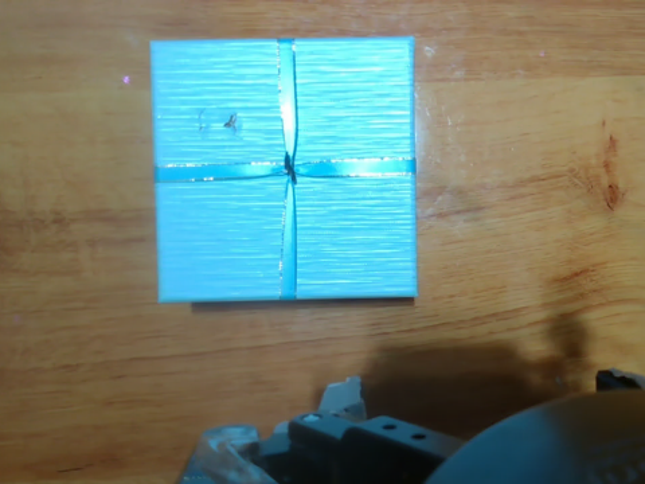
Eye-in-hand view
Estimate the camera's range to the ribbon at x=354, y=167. 34.9 centimetres.
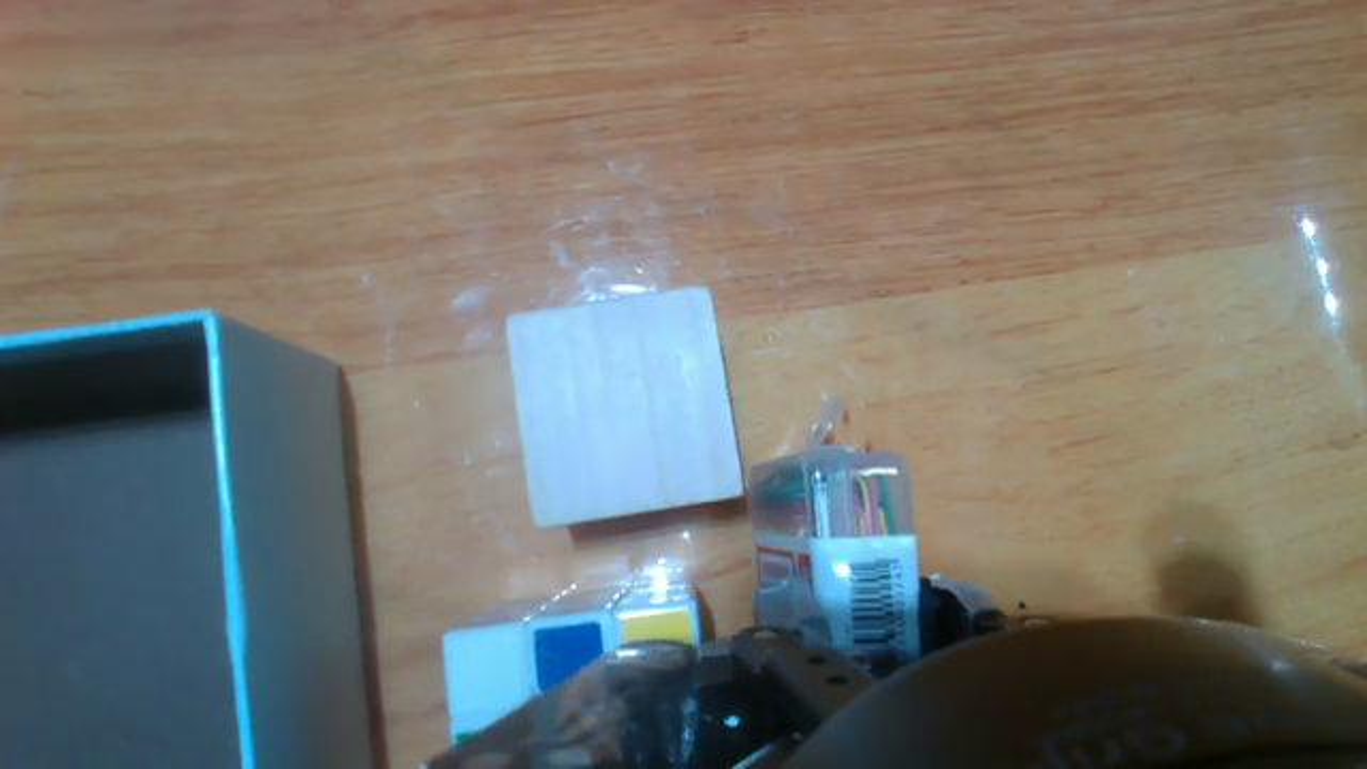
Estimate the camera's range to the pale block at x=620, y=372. 22.1 centimetres.
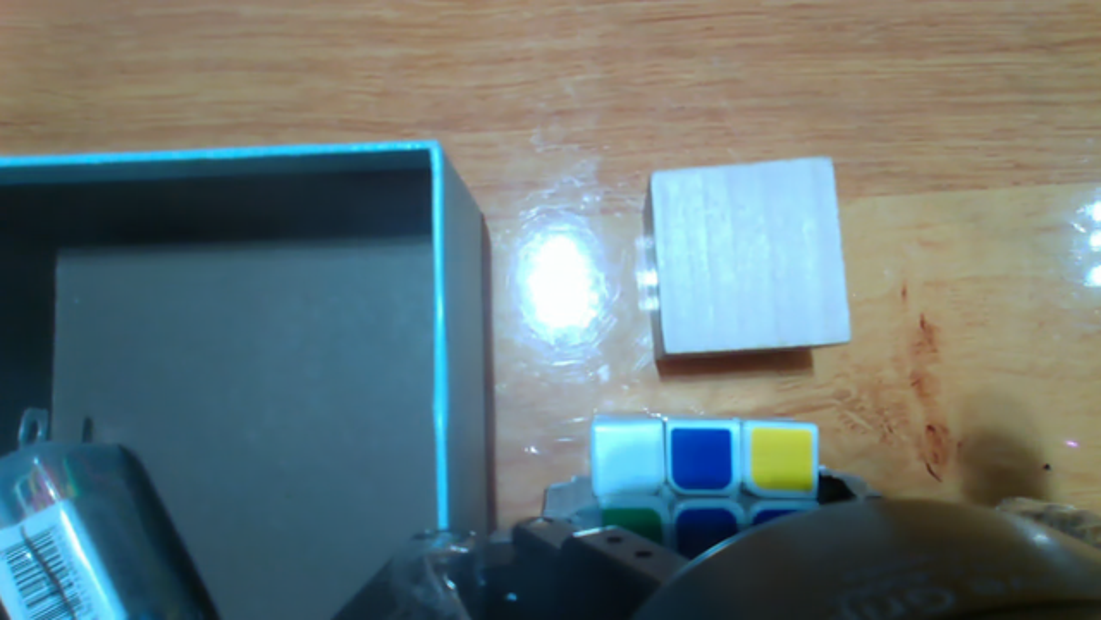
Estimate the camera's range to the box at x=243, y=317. 25.8 centimetres.
